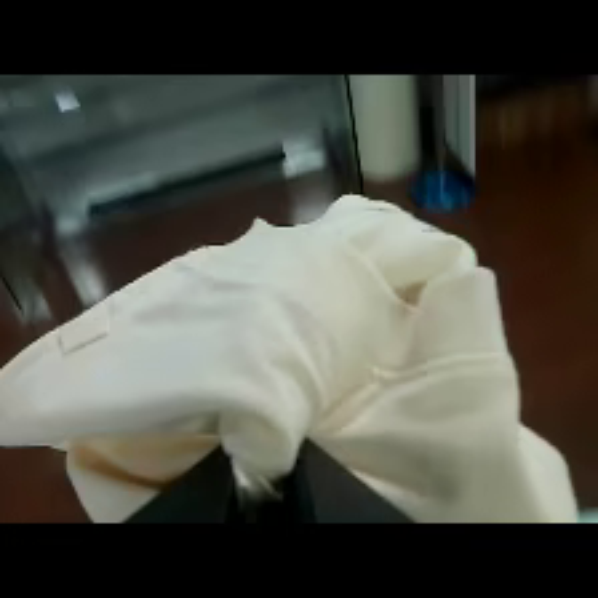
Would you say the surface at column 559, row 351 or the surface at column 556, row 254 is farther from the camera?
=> The surface at column 556, row 254
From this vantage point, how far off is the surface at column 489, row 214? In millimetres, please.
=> Roughly 886 mm
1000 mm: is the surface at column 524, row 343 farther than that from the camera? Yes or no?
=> No
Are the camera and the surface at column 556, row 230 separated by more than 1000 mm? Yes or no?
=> No
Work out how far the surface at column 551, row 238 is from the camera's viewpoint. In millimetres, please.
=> Roughly 818 mm
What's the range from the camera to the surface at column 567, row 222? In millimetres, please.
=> Roughly 836 mm
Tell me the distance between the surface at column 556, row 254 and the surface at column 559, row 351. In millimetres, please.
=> Roughly 179 mm
